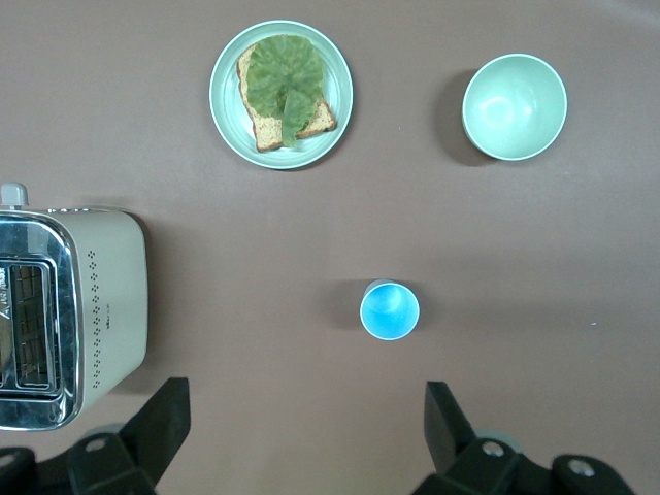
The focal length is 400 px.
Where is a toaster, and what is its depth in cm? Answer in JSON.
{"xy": [72, 262], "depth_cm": 43.3}
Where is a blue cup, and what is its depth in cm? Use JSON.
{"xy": [390, 306], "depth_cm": 59.1}
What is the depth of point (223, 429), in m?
0.642
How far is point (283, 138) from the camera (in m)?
0.557
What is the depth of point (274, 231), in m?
0.598
